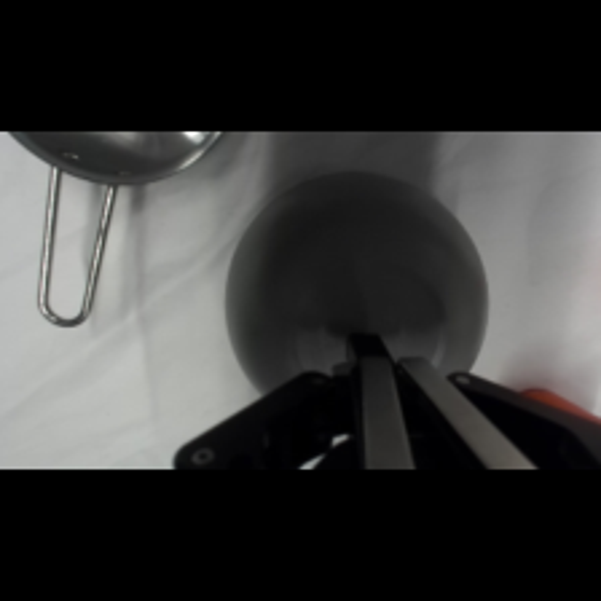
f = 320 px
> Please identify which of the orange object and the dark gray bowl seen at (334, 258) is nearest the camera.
The dark gray bowl.
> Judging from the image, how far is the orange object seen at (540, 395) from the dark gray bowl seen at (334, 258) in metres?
About 0.205 meters.
